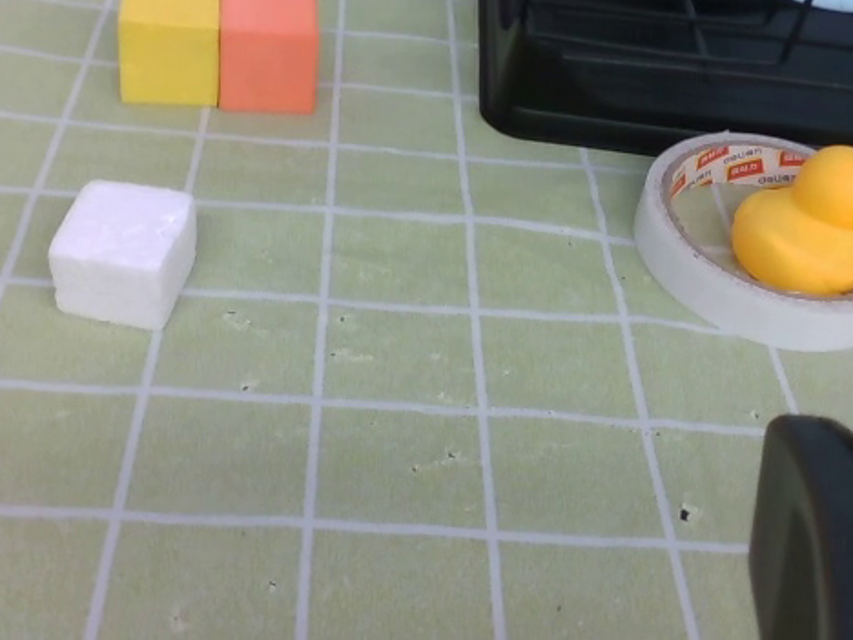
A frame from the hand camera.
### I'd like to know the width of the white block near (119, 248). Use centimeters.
Roughly 4 centimeters

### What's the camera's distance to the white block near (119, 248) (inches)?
Roughly 13 inches

